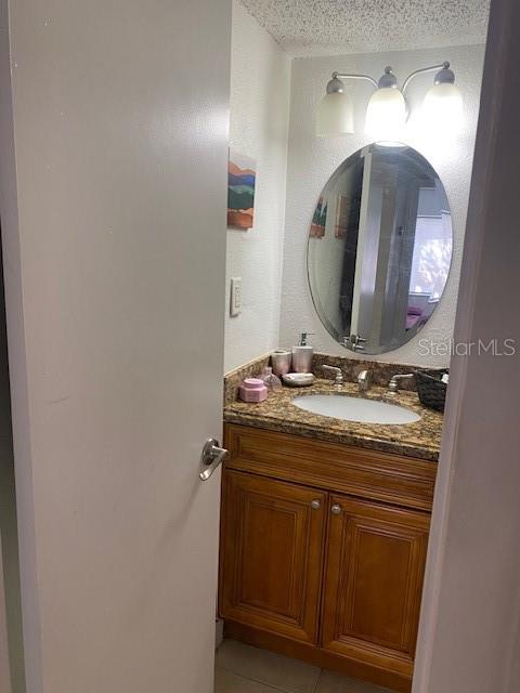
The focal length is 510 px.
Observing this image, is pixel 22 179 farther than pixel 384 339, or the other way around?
pixel 384 339

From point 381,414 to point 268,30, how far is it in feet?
4.57

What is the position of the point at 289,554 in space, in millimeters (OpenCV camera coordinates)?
(98, 685, 1669)

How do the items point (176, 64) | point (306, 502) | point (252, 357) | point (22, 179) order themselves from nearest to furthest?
point (22, 179) < point (176, 64) < point (306, 502) < point (252, 357)

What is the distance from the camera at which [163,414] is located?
102cm

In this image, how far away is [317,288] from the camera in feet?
6.81

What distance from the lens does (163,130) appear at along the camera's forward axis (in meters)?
0.92

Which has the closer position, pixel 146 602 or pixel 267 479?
pixel 146 602

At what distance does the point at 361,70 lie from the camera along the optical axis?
188 cm

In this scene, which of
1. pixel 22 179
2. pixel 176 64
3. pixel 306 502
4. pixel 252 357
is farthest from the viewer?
pixel 252 357

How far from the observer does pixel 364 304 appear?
201 cm

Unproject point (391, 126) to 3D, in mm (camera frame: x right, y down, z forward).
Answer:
(472, -791, 1824)

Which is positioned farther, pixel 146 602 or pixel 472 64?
pixel 472 64

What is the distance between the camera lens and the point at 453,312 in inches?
73.3

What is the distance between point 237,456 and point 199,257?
2.68 ft

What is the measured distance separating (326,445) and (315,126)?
4.02 feet

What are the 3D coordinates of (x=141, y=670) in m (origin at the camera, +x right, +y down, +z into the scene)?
(-0.25, 0.68, 1.06)

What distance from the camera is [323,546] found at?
5.29 feet

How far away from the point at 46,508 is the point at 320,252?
5.07ft

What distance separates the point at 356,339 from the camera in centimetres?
204

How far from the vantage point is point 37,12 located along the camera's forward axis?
0.64 meters

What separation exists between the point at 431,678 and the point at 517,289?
1.10 ft

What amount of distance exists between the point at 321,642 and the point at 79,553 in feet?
3.79
